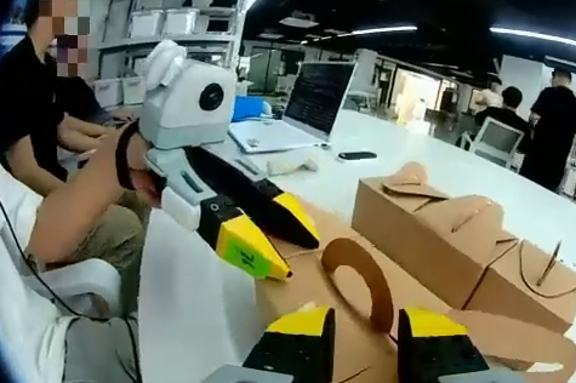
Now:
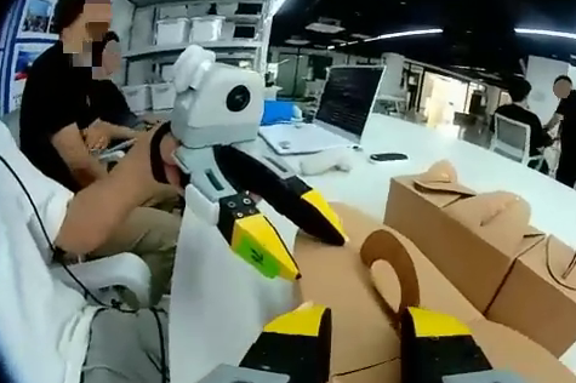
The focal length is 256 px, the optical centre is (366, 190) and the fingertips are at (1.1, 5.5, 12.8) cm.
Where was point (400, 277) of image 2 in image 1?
[369, 283]
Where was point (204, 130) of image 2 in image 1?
[175, 130]
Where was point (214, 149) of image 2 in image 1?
[185, 151]
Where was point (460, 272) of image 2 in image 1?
[430, 278]
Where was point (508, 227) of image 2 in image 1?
[480, 232]
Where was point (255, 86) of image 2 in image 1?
[228, 84]
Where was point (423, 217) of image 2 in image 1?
[392, 221]
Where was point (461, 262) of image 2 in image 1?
[431, 268]
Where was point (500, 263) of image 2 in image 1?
[471, 271]
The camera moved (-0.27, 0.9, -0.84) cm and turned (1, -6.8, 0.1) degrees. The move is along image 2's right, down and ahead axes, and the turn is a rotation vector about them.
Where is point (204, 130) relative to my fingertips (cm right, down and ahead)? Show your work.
In image 1: (175, 130)
Lens distortion: too large to triangulate
Estimated depth ≈ 16.4 cm
Right of the camera ≈ -12.4 cm
Down from the camera ≈ -4.6 cm
Offset = (right, down, depth) − fingertips = (-12.4, -4.6, 16.4) − (1.1, 5.5, 12.8) = (-13.5, -10.1, 3.6) cm
Between the fingers? no
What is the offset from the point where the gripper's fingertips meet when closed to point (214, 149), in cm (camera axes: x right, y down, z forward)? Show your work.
In image 1: (185, 151)
Lens distortion: too large to triangulate
Estimated depth ≈ 18.0 cm
Right of the camera ≈ -12.4 cm
Down from the camera ≈ -3.3 cm
Offset = (right, down, depth) − fingertips = (-12.4, -3.3, 18.0) − (1.1, 5.5, 12.8) = (-13.5, -8.8, 5.2) cm
Between the fingers? no
